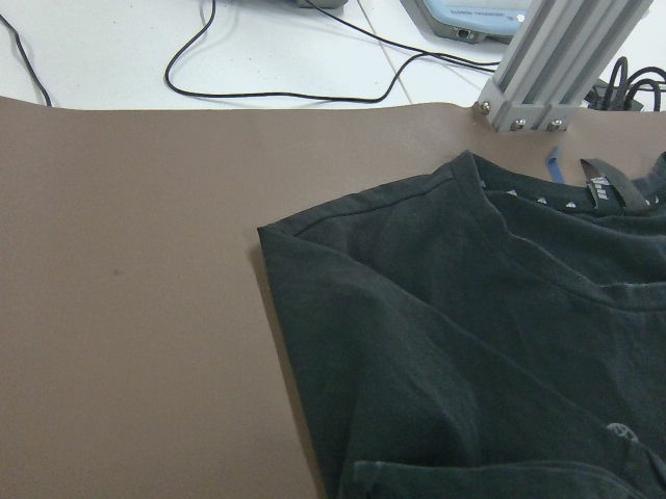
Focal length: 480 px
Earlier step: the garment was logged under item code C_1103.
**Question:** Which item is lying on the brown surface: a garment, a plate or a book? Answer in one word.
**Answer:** Garment

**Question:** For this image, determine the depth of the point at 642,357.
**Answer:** 25.1 cm.

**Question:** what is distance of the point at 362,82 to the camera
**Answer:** 54.5 cm.

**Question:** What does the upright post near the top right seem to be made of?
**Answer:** It seems to be made of silvery metal, probably aluminium.

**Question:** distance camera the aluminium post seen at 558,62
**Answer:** 30.6 cm.

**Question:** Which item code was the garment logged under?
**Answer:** The garment was logged under item code C_1103.

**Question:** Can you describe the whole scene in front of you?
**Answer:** A dark shirt lies partly folded on a brown tabletop, filling the lower right of the view. Behind the table, black cables run across a white tiled floor. A grooved grey post is fixed to the far edge of the table, with some equipment near it.

